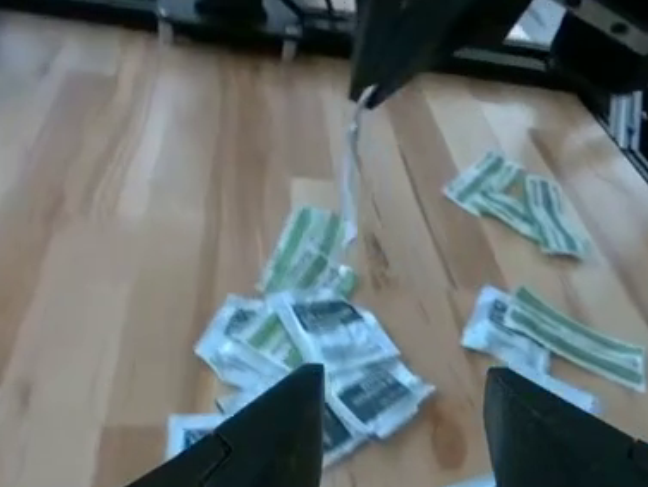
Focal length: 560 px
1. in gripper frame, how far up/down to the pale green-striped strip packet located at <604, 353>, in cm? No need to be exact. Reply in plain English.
The TCP, moving up or down in the end effector's frame to center on the pale green-striped strip packet located at <604, 353>, needs to go 8cm down.
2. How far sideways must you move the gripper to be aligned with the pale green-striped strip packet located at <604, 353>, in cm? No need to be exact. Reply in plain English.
The side-to-side move that centers the gripper on the pale green-striped strip packet located at <604, 353> is 13cm to the right.
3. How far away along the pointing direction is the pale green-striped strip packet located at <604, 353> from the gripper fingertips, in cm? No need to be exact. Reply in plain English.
In the gripper's forward direction, the gap from the tips to the pale green-striped strip packet located at <604, 353> measures 20cm.
